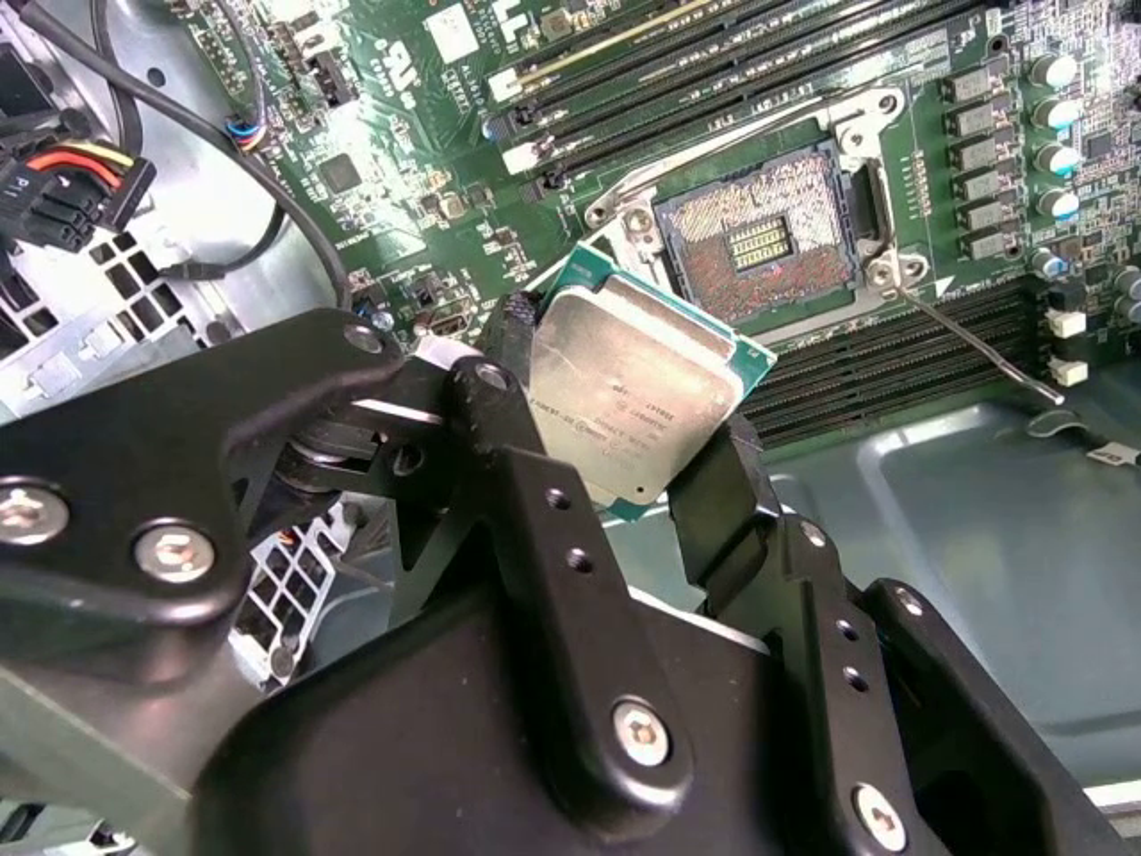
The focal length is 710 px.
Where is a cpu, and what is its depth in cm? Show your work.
Location: (658, 384)
Edges: (536, 298), (704, 444)
Apparent size = sqrt((704 - 536)**2 + (444 - 298)**2) = 223 px
Actual size ~ 4.7 cm
Distance from the camera = focal length * actual size / apparent size = 710 * 4.7 / 223 = 15.0 cm
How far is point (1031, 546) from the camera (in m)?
0.215
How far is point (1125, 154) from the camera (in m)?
0.218
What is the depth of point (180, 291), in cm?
26.3
